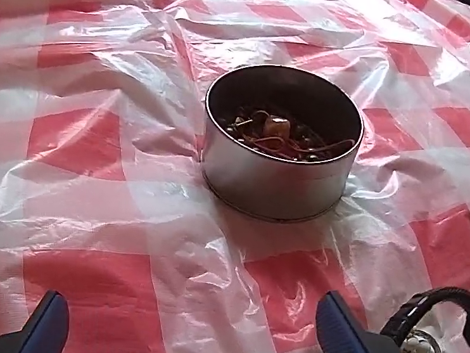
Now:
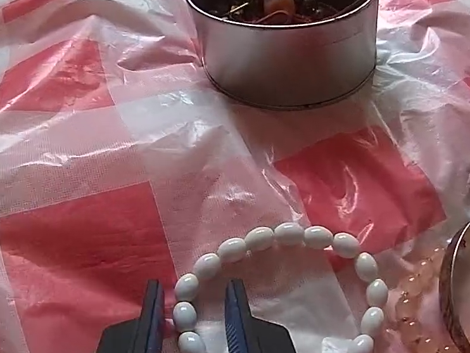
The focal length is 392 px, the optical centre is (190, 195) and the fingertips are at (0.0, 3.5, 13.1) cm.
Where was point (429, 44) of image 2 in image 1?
[390, 186]
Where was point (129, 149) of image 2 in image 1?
[137, 224]
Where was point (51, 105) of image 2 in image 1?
[75, 167]
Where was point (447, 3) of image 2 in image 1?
[415, 151]
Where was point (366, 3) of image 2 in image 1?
[347, 152]
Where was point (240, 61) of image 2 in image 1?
[234, 172]
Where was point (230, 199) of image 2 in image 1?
[208, 283]
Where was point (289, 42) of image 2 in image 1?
[277, 171]
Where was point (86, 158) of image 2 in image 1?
[102, 225]
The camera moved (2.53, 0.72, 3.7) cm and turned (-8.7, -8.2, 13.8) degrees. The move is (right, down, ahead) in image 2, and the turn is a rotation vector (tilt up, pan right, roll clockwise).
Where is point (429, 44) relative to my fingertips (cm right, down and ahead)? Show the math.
In image 1: (390, 186)
Lens distortion: too large to triangulate
Estimated depth ≈ 17.4 cm
Right of the camera ≈ 13.2 cm
Down from the camera ≈ -8.3 cm
From the fingertips = (right, down, depth) - fingertips = (13.2, -8.3, 17.4) - (0.0, 3.5, 13.1) = (13.2, -11.8, 4.3) cm
Would closing now pinch that exact spot? no
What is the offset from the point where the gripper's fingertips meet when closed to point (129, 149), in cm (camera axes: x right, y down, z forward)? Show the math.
In image 1: (137, 224)
Lens distortion: small
Without the rotation = (137, 224) rotated by (8.7, 8.2, -13.8) degrees = (194, 170)
Parallax in x = 194 - 129 = 65 px
Pixels from centre = 194 - 190 = 4 px
Depth = (focal length · move right - pixels from centre · move ahead) / parallax = (392 · 2.53 - 4 · 3.7) / 65 = (991.76 - 14.8) / 65 = 976.96 / 65 = 15.0 cm
Right of the camera = (x - centre x) · depth / focal length = (129 - 190) · 15.0 / 392 = -2.3 cm
Down from the camera = (y - centre y) · depth / focal length = (149 - 195) · 15.0 / 392 = -1.8 cm
From the fingertips = (right, down, depth) - fingertips = (-2.3, -1.8, 15.0) - (0.0, 3.5, 13.1) = (-2.3, -5.3, 1.9) cm
Would closing now pinch that exact spot? no
